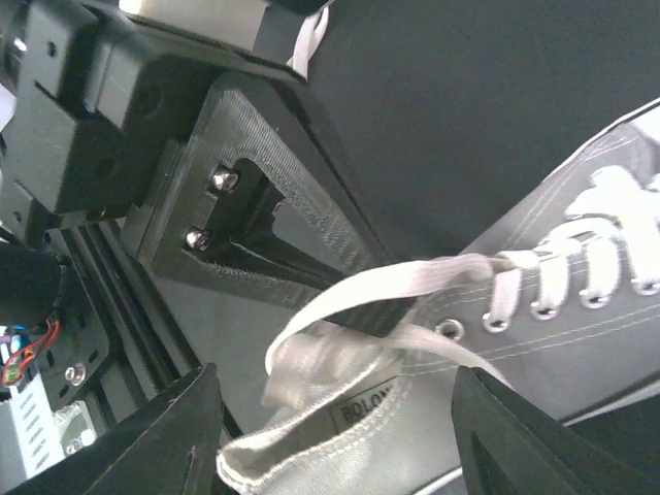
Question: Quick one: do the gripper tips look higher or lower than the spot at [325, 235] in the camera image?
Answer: Lower.

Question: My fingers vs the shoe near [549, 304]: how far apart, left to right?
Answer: Right by 7.0 cm.

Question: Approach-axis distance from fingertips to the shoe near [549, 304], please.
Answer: ~4.0 cm.

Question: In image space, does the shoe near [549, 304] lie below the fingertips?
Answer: No.

